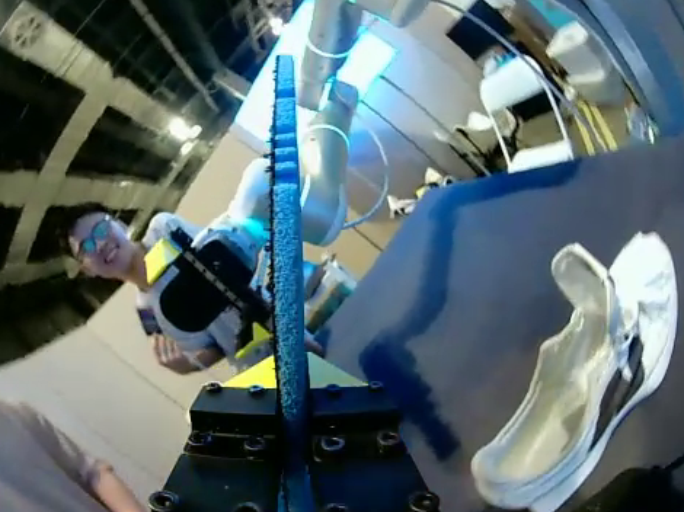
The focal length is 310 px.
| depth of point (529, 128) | 2129 millimetres |
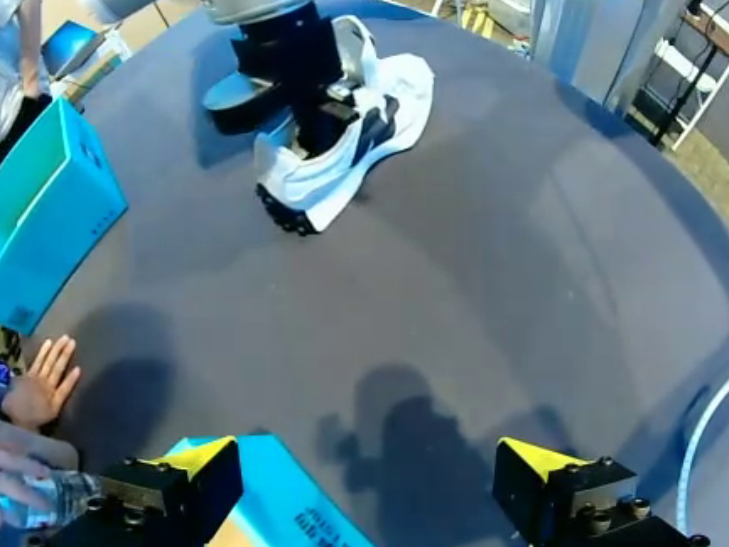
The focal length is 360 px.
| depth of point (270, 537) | 162 millimetres |
